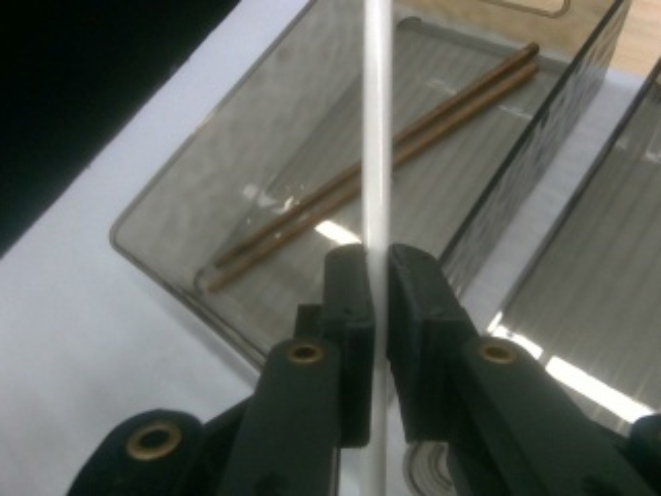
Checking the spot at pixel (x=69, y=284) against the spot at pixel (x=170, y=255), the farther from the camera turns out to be the spot at pixel (x=69, y=284).
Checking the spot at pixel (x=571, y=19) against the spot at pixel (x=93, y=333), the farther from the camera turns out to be the spot at pixel (x=93, y=333).
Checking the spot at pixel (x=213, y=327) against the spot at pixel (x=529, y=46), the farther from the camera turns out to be the spot at pixel (x=529, y=46).
